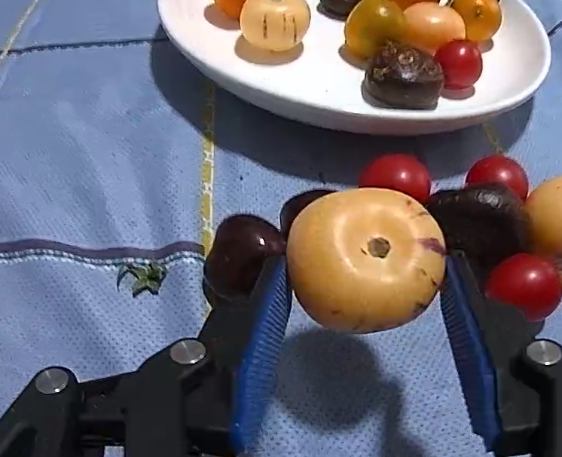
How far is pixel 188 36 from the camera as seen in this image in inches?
9.70

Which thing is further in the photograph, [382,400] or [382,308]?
[382,400]

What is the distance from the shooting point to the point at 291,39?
24.4cm

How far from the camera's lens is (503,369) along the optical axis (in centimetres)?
7.2

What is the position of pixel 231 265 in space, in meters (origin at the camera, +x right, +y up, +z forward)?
(-0.017, -0.013, 0.161)

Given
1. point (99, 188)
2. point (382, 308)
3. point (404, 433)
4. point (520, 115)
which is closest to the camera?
point (382, 308)

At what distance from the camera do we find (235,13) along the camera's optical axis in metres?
0.268

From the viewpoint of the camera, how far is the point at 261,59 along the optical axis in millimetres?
256

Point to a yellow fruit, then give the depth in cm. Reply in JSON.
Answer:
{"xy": [368, 258], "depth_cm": 10.9}

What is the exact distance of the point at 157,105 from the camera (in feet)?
0.797

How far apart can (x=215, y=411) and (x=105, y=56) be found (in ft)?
0.858

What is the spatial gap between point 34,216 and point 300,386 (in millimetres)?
139

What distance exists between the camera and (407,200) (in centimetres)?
11.8

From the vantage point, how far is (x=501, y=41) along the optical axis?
0.278 m

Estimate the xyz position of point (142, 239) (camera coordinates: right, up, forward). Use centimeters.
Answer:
(-5.9, -0.6, 19.3)

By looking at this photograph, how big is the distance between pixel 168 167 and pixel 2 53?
18.1cm

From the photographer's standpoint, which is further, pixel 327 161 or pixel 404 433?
pixel 327 161

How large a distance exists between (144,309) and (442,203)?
124mm
